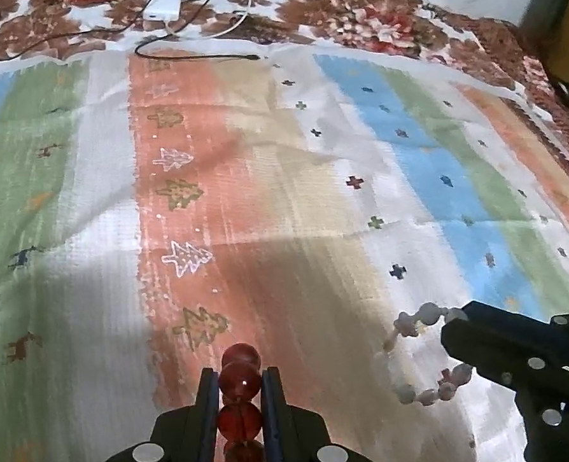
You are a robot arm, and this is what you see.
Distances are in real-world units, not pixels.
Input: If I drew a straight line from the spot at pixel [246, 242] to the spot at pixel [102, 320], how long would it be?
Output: 14.4 centimeters.
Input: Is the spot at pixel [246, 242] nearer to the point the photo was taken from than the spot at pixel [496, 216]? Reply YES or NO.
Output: YES.
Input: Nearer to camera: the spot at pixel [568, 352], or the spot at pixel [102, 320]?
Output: The spot at pixel [568, 352].
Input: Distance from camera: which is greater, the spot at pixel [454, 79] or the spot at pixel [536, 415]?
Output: The spot at pixel [454, 79].
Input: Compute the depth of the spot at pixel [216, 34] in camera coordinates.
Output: 63.7 centimeters.
